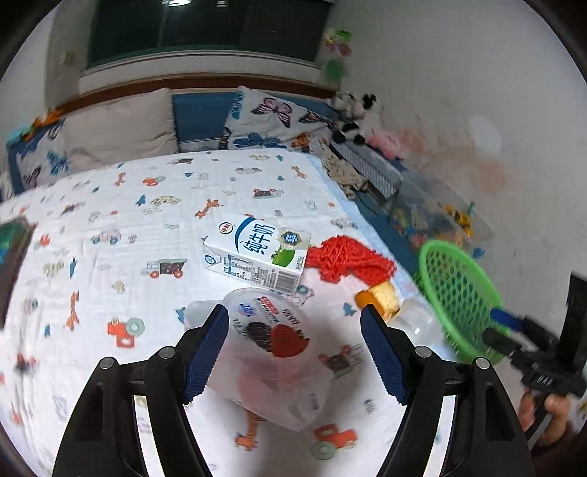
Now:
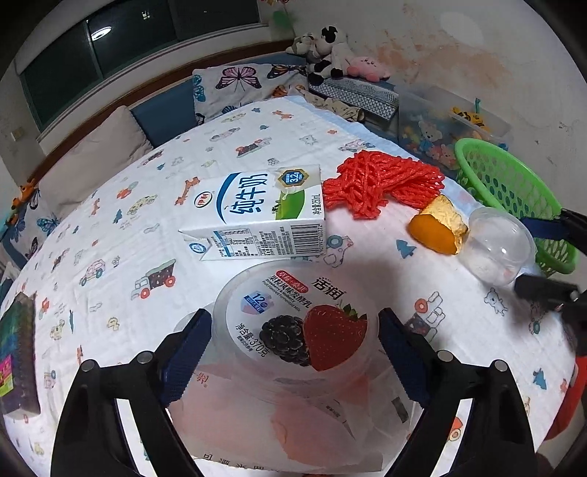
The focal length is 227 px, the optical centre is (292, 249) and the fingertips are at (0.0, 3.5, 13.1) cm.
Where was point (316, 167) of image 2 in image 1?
[308, 236]
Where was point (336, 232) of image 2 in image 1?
[306, 283]
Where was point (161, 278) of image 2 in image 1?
[172, 269]
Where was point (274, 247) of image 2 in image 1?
[262, 279]
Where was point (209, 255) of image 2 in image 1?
[215, 267]
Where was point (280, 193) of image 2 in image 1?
[279, 246]
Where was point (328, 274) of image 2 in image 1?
[292, 308]
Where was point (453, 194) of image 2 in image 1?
[401, 283]
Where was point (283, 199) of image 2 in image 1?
[280, 252]
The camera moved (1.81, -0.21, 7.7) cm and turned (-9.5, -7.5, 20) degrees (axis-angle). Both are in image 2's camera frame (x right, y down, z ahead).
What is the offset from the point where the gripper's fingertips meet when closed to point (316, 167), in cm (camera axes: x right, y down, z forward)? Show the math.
Same point in image 1: (308, 236)
Lens distortion: too large to triangulate
Depth by eye ≈ 17.1 cm
Right of the camera ≈ 1.8 cm
Down from the camera ≈ -6.5 cm
Offset = (right, down, depth) - fingertips = (1.8, -6.5, 17.1) - (0.0, 3.5, 13.1) = (1.8, -10.0, 4.0) cm
Would closing now pinch that exact spot? no
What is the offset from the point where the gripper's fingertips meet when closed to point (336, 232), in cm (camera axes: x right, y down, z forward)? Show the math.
Same point in image 1: (306, 283)
Lens distortion: small
With the camera's turn undone = (306, 283) rotated by (9.5, 7.5, -20) degrees = (340, 234)
Parallax in x = 340 - 336 = 4 px, too small to triangulate
Depth by eye ≈ 18.5 cm
Right of the camera ≈ 3.7 cm
Down from the camera ≈ -1.5 cm
Offset = (right, down, depth) - fingertips = (3.7, -1.5, 18.5) - (0.0, 3.5, 13.1) = (3.7, -5.0, 5.4) cm
Would closing now pinch that exact spot? no
